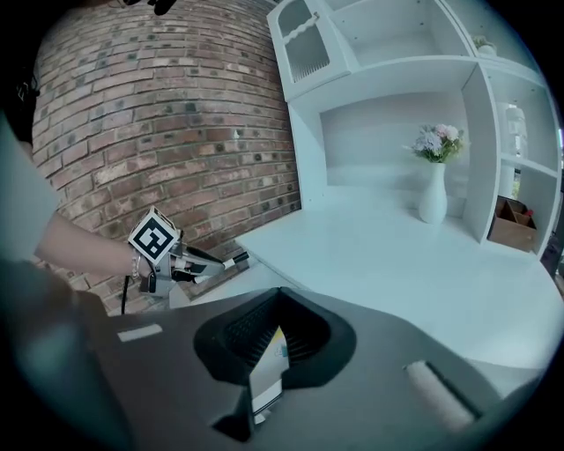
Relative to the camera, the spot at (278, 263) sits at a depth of 28.8 centimetres.
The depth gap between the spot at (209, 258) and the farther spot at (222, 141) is 17.7 centimetres.
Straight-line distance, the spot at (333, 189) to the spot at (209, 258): 69.4 centimetres.
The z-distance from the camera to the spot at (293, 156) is 72.0 centimetres.
